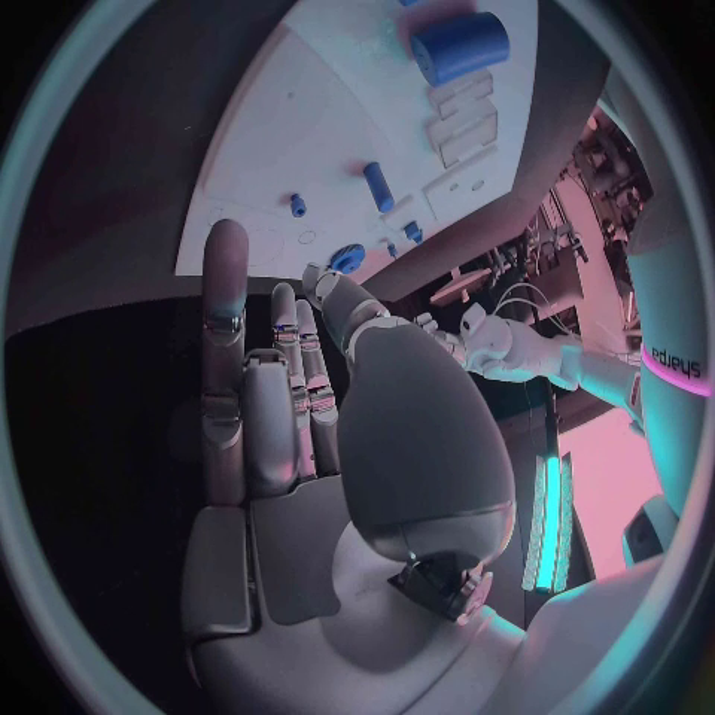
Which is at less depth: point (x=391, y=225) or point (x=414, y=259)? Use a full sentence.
Looking at point (x=391, y=225) and point (x=414, y=259), what sits nearer the lens is point (x=391, y=225).

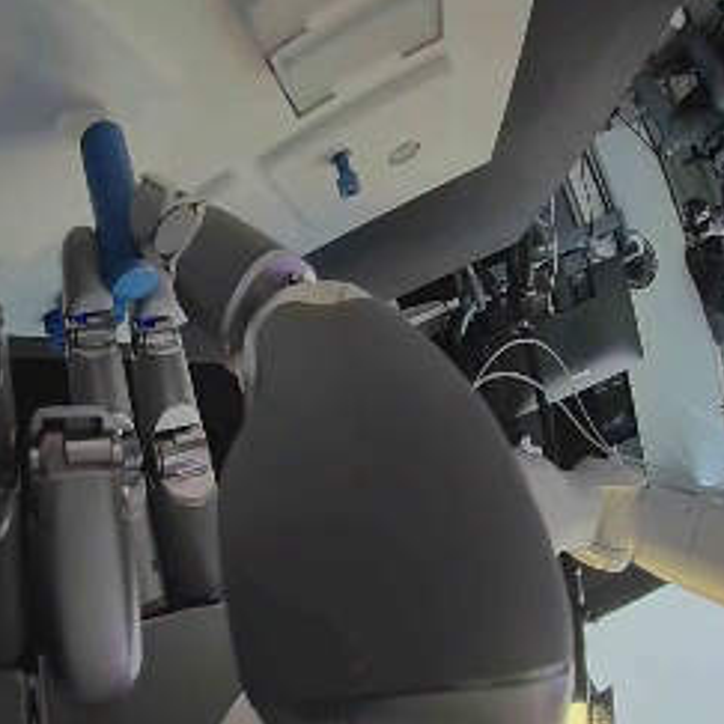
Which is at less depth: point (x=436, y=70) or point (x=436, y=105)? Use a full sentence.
Looking at point (x=436, y=70) and point (x=436, y=105), what sits nearer the lens is point (x=436, y=70).

